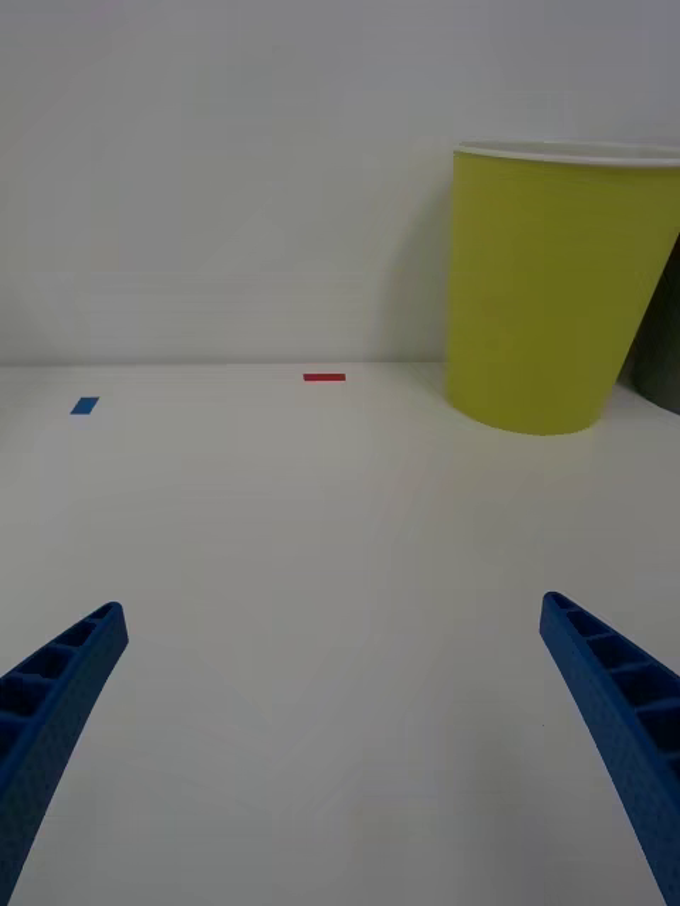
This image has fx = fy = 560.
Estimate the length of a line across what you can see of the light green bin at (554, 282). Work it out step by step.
Actual size ≈ 23.5 cm
Opposite edges: (559, 434), (565, 155)
Size in the image = √((565 - 559)² + (434 - 155)²) = 279 px
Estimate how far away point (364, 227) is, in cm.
56.9
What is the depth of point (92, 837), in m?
0.222
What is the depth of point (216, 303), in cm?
60.0
